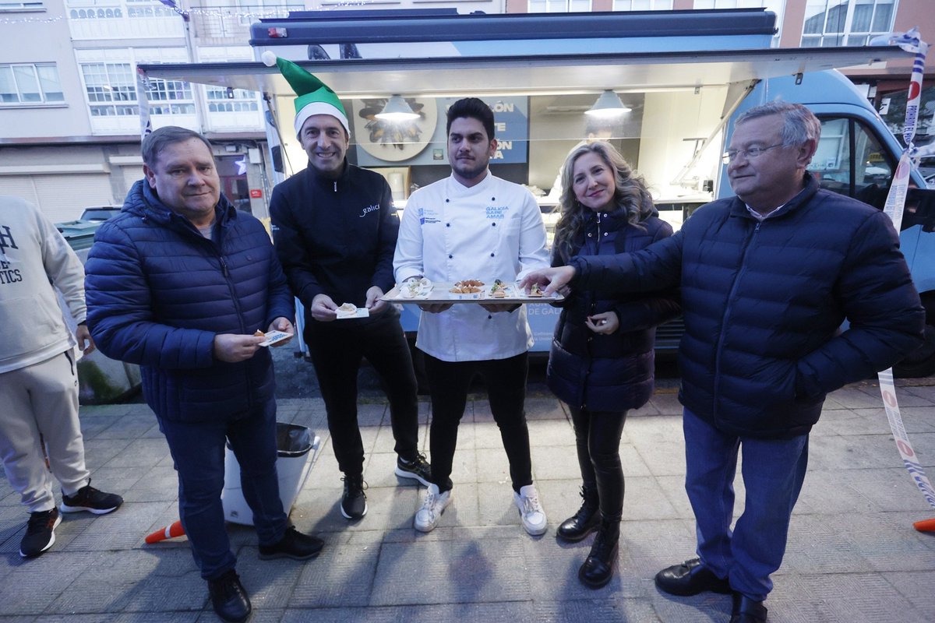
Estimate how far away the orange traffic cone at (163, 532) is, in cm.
248.6
